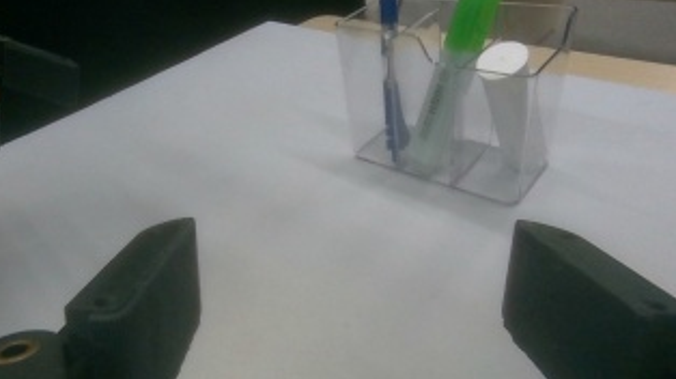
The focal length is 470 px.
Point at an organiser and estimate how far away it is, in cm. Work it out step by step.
Pixel: (489, 156)
Edge pixels: (342, 72), (557, 107)
Apparent size = √((557 − 342)² + (107 − 72)²) = 218 px
Real size ≈ 13.3 cm
Distance = focal length × real size / apparent size = 470 × 13.3 / 218 = 28.7 cm
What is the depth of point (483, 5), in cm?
27.5
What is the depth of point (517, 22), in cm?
27.6
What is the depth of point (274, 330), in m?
0.247
